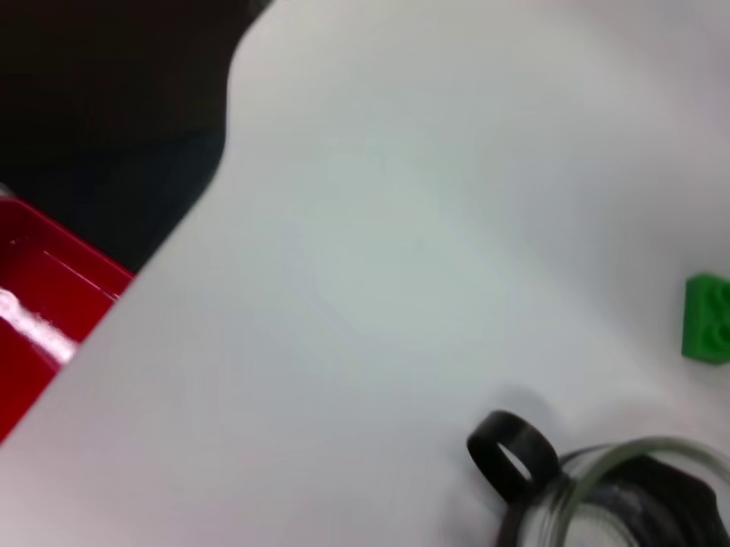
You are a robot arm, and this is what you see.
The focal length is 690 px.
### Could you estimate how much farther the point at 405,214 is from the camera than the point at 70,378? Reply in plain English.
Something like 43 mm.

### Could you estimate how much farther the point at 643,187 is from the camera than the point at 252,198? Reply in plain English.
Something like 40 mm.

### Could you estimate how much farther the point at 697,211 is from the camera than the point at 479,460? Reply in plain English.
Something like 60 mm.

### Say the depth of the point at 524,511. Reply in plain English.
About 212 mm from the camera.

### What is the direct line distance between the point at 524,511 and the point at 70,378? Reply in plain English.
My estimate is 142 mm.

